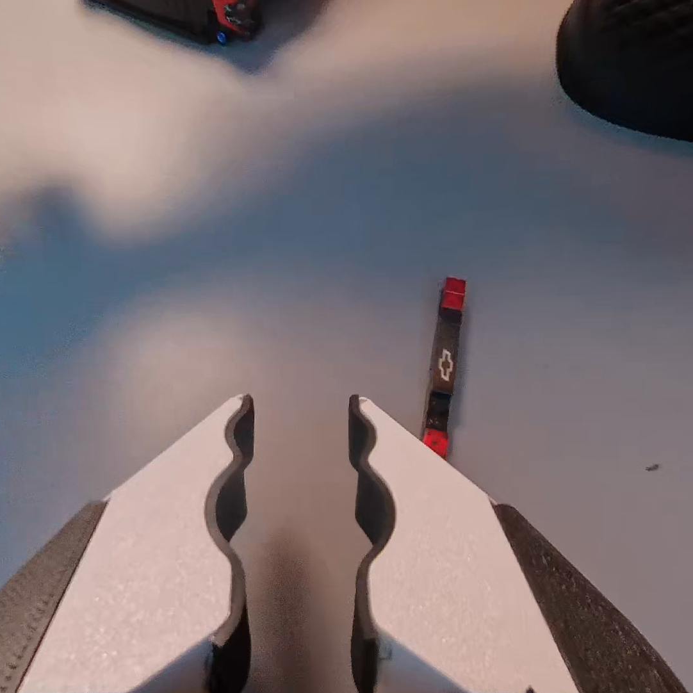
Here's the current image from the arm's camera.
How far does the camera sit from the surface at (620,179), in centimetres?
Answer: 29 cm.
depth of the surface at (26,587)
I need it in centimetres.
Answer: 7 cm.
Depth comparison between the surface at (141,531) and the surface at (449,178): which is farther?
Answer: The surface at (449,178).
